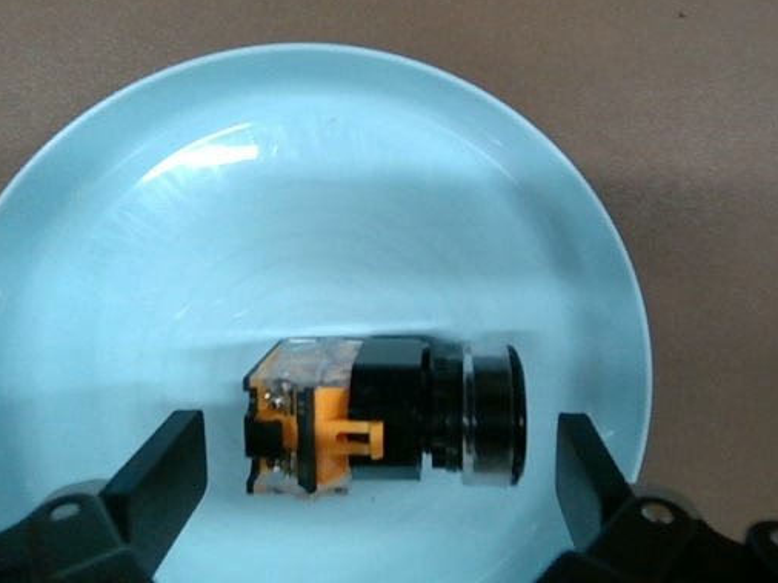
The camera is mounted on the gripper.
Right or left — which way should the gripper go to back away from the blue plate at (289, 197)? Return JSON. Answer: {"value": "right"}
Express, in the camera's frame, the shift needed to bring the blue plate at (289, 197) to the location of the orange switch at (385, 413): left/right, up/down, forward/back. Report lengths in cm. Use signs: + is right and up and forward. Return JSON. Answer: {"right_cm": 2.8, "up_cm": -5.1, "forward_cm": -2.4}
